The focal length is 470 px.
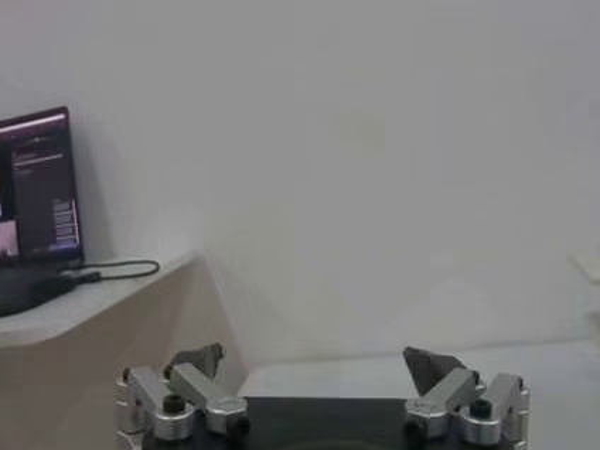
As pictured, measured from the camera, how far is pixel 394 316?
69.7cm

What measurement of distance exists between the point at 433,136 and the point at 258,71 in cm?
27.3

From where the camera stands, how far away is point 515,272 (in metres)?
0.651

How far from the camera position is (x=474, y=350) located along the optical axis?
0.656 metres

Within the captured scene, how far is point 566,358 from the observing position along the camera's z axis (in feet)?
1.904

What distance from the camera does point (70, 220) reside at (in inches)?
29.98

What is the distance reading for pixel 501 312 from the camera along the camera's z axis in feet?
2.173

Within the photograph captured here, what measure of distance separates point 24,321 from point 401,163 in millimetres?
504

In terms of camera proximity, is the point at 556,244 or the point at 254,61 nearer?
the point at 556,244

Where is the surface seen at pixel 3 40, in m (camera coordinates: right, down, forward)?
(-0.503, -0.312, 0.788)

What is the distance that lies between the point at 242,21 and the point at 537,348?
0.621 m

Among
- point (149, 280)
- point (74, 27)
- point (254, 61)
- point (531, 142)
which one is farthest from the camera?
point (74, 27)

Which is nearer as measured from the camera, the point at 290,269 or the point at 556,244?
the point at 556,244

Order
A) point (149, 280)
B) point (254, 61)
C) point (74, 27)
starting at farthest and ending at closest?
point (74, 27) > point (254, 61) > point (149, 280)

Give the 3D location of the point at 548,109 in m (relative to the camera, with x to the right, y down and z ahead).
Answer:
(0.327, -0.152, 0.618)

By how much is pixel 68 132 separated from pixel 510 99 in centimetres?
67.2

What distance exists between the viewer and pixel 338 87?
67.4cm

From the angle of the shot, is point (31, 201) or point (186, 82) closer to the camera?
point (186, 82)

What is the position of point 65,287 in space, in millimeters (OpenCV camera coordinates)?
(-286, 77, 561)

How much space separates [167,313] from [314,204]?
12.34 inches

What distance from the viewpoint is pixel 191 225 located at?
0.750m

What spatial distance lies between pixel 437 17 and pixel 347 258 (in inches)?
13.96

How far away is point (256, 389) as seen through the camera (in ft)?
2.187
